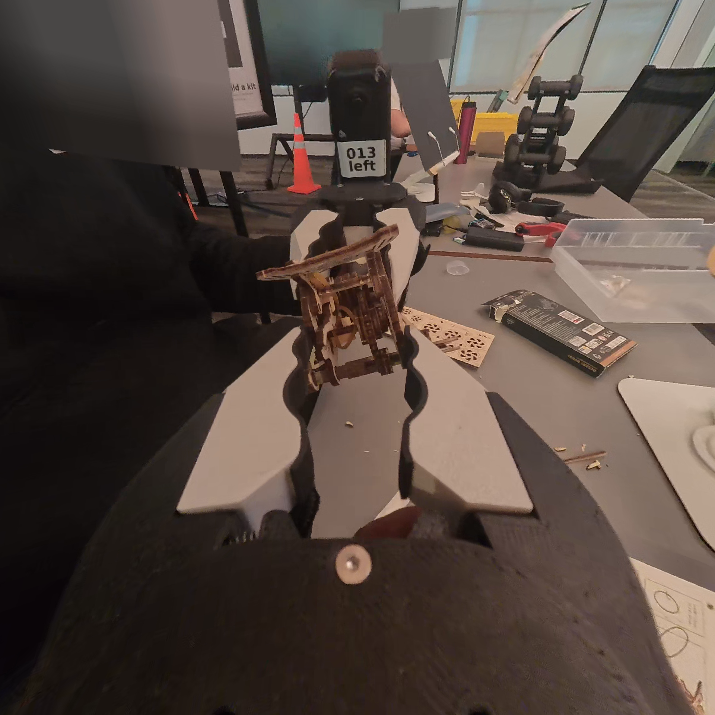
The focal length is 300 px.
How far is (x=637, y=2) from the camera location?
3271 millimetres

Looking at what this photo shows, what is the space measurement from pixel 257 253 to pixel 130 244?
16.4 cm

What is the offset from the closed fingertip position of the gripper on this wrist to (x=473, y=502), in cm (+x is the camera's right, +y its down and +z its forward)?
(2.4, 4.5, -9.0)

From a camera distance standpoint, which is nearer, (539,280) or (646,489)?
(646,489)

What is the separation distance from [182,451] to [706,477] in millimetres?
477

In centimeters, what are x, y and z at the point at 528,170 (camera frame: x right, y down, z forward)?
(58.4, -63.8, 102.3)

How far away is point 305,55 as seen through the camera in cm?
276.3

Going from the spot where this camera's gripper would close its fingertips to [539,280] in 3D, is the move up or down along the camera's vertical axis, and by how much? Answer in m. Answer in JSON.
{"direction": "up", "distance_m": 0.141}

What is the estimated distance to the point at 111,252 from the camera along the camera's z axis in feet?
0.630

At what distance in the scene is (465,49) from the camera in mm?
3744

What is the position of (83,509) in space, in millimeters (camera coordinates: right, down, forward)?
(-167, 93, 183)

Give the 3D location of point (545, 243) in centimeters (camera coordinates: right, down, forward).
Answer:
(45.8, -27.8, 73.2)

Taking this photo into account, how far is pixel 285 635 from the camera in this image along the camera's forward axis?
0.042m

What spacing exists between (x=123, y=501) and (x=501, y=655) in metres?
0.072

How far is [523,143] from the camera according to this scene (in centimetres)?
102.3

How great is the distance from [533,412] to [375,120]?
35.5cm

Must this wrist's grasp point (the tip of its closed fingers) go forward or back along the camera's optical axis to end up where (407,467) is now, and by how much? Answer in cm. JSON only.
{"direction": "back", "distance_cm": 8.0}

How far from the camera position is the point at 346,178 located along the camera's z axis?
26.8cm

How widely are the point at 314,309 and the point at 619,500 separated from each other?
360 mm

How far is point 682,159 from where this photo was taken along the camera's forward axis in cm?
373.3

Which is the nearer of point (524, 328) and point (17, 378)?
point (17, 378)

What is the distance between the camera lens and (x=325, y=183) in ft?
12.210

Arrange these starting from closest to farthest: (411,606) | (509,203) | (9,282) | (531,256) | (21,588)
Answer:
1. (411,606)
2. (9,282)
3. (21,588)
4. (531,256)
5. (509,203)

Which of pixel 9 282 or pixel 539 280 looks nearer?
pixel 9 282

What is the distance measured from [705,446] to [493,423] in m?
0.432

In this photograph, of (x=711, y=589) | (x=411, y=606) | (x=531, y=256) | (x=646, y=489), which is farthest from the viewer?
(x=531, y=256)

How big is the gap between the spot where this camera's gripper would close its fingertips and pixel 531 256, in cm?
70.3
